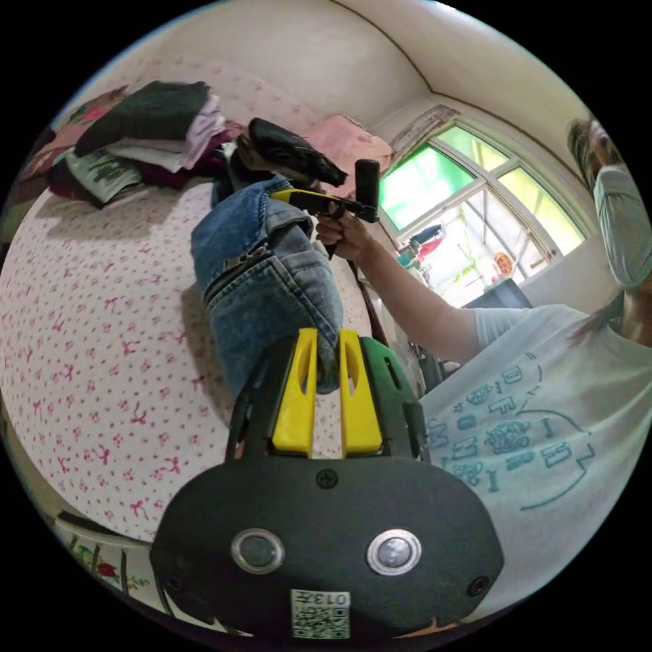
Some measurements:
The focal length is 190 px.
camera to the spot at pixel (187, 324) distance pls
Its depth is about 30.1cm.
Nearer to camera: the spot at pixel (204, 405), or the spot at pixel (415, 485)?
the spot at pixel (415, 485)
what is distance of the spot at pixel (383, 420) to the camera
6.8cm or so.
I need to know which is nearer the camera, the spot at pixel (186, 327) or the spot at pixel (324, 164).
The spot at pixel (186, 327) is nearer the lens.
